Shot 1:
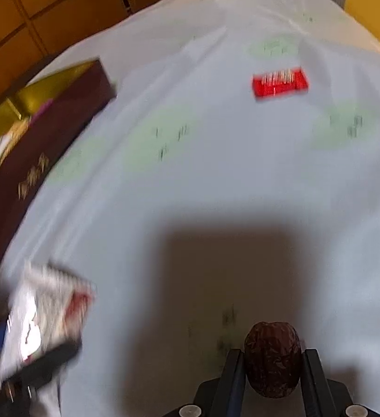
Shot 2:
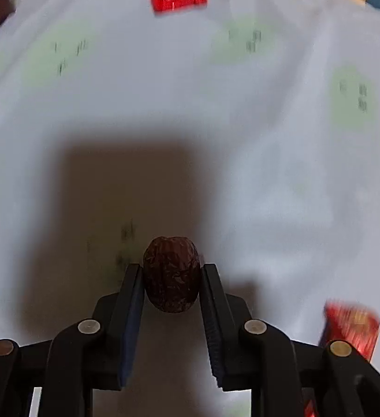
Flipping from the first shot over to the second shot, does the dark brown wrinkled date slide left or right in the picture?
left
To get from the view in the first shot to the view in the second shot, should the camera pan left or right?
right
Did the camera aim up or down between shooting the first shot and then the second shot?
down
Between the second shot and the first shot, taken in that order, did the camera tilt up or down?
up
